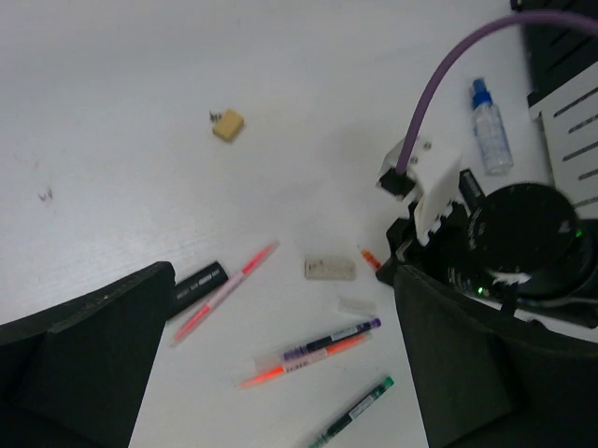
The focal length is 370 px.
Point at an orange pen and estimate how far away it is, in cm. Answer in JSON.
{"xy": [314, 357], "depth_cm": 38.0}
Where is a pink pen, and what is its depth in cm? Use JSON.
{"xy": [235, 280], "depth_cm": 38.0}
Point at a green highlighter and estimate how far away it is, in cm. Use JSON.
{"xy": [375, 394], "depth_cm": 37.6}
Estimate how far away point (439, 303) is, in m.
0.102
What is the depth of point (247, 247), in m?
0.397
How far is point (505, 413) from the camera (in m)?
0.070
